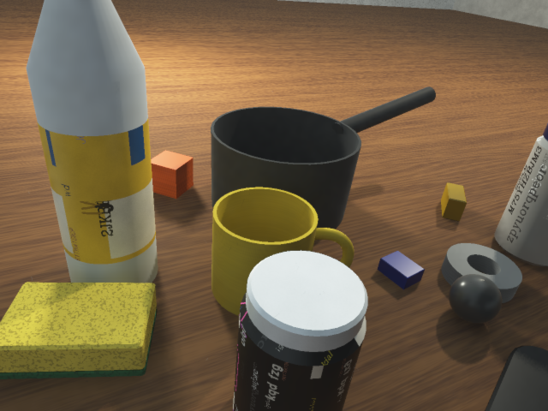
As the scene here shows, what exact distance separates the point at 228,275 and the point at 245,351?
0.119 metres

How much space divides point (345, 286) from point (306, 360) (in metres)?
0.045

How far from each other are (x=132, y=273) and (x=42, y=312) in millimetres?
74

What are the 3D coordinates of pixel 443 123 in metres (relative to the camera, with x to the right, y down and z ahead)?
(0.349, -0.168, 0.853)

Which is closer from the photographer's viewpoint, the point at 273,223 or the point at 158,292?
the point at 158,292

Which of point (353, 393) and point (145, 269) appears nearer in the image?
point (353, 393)

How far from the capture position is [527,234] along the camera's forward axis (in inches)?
17.48

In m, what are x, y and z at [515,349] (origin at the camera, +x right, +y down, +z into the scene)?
(0.197, 0.118, 0.339)

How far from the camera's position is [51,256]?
397 millimetres

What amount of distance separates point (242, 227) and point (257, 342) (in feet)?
0.641

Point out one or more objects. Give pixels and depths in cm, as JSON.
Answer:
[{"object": "mug", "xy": [261, 224], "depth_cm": 40.4}, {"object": "jar", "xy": [299, 334], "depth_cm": 19.7}, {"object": "sponge", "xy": [78, 330], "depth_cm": 28.6}]

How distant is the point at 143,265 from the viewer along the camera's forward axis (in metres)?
0.358

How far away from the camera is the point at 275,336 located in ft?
0.668

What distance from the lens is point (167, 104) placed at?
792 millimetres

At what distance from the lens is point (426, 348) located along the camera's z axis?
0.343 metres

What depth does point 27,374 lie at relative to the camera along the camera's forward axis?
0.933 feet

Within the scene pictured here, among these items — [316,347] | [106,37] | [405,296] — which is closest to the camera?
[316,347]

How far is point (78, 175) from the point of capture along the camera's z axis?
0.292 metres
